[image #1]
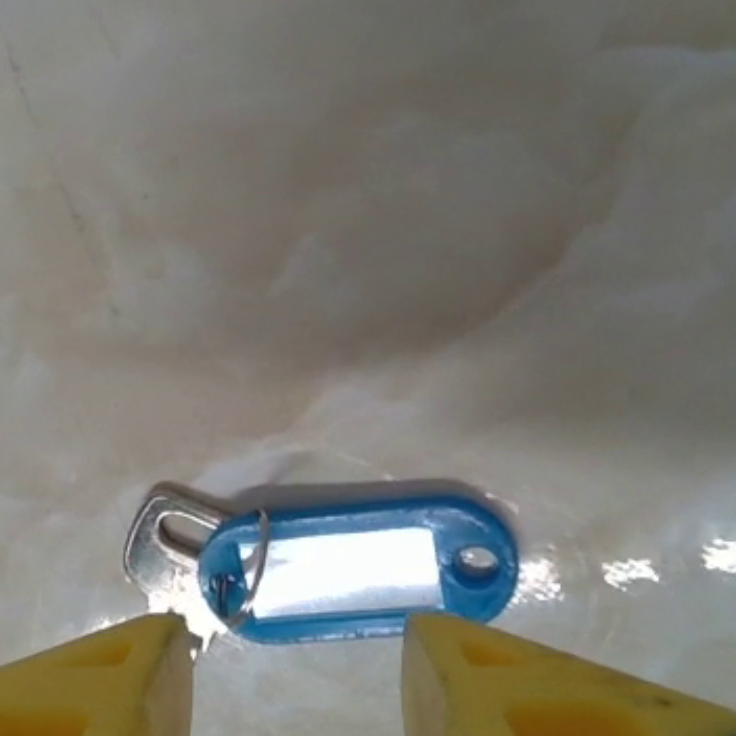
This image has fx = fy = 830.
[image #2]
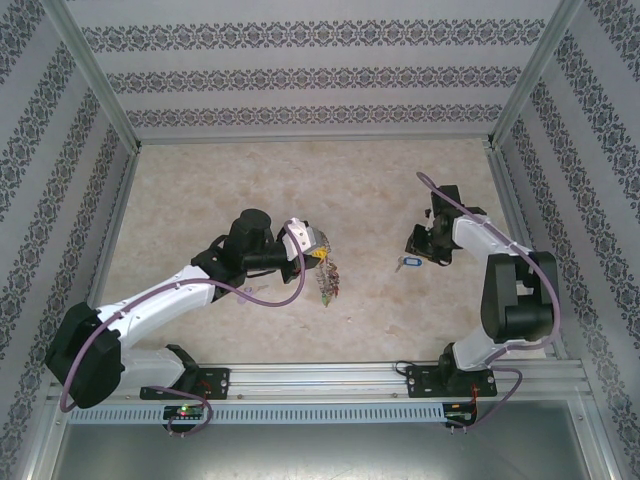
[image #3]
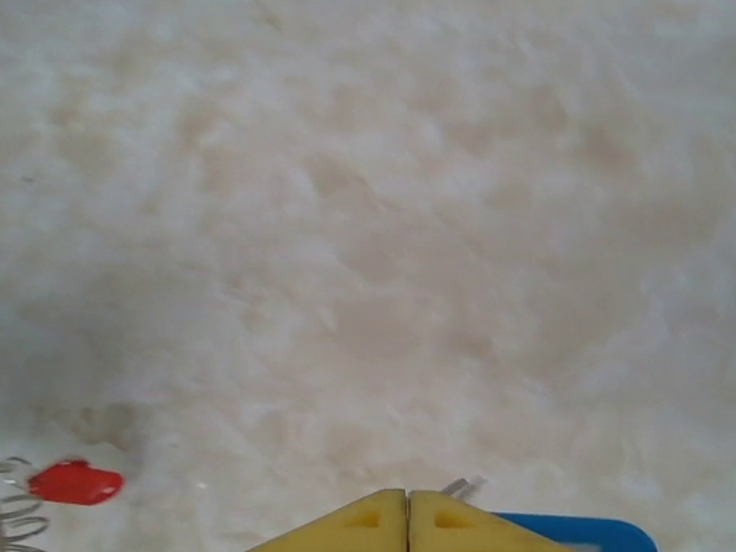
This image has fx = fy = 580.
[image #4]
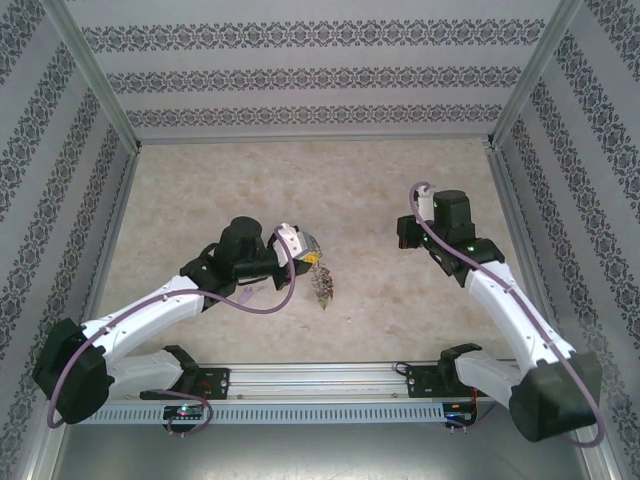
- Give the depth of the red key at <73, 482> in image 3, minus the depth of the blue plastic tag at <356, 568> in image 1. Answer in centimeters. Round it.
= 18
